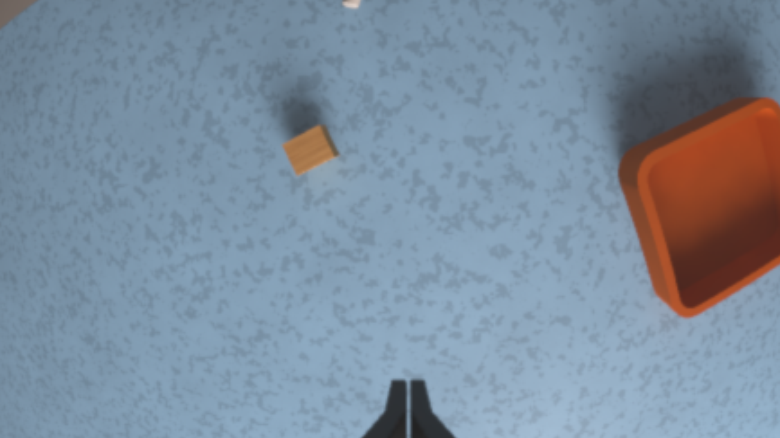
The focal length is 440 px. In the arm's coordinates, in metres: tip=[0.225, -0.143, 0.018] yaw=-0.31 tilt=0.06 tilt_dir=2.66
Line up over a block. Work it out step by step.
Block: pixel (310, 150)
Going straight down, the gripper lands at: (417, 299)
Gap right in the picture ≈ -0.060 m
Gap up in the picture ≈ 0.095 m
Picture right, in the arm's axes = (cos(yaw), sin(yaw)) = (cos(-0.31), sin(-0.31)) = (0.952, -0.305)
Picture up, in the arm's axes = (-sin(yaw), cos(yaw)) = (0.305, 0.952)
Move = gap right × picture right + gap up × picture up = -0.060 × (0.952, -0.305) + 0.095 × (0.305, 0.952) = (-0.028, 0.109) m
Goal = tip + move = (0.225, -0.143) + (-0.028, 0.109) = (0.197, -0.034) m
Length of the move = √((-0.028)² + 0.109²) = 0.113 m
Lined up before moving (within 0.02 m)? 0.113 ≥ 0.02, so no
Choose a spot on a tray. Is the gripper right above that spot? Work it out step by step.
Tray: pixel (714, 202)
Going straight down, the gripper lands at: (417, 299)
Gap right in the picture ≈ 0.198 m
Gap up in the picture ≈ 0.071 m
Picture right, in the arm's axes = (cos(yaw), sin(yaw)) = (cos(-0.31), sin(-0.31)) = (0.952, -0.305)
Picture up, in the arm's axes = (-sin(yaw), cos(yaw)) = (0.305, 0.952)
Move = gap right × picture right + gap up × picture up = 0.198 × (0.952, -0.305) + 0.071 × (0.305, 0.952) = (0.210, 0.007) m
Goal = tip + move = (0.225, -0.143) + (0.210, 0.007) = (0.435, -0.136) m
Length of the move = √(0.210² + 0.007²) = 0.210 m
Lined up (within 0.02 m)? 0.210 ≥ 0.02, so no
